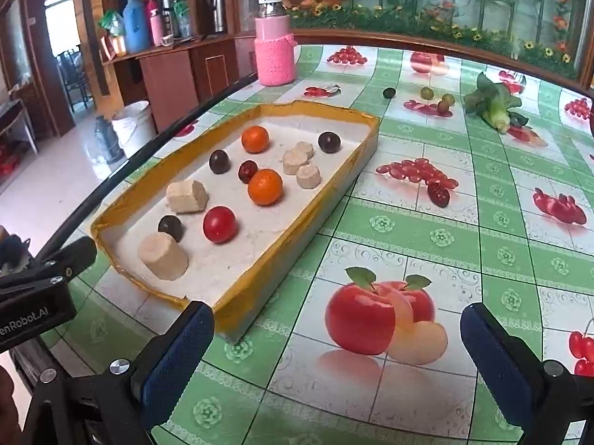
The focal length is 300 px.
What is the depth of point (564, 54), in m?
0.94
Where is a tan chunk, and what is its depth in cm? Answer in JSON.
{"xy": [308, 175], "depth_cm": 29.7}
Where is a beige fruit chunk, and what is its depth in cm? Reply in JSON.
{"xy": [161, 252], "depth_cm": 20.4}
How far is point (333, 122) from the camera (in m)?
0.37
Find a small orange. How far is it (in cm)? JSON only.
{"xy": [265, 186], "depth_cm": 27.2}
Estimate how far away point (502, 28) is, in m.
1.01
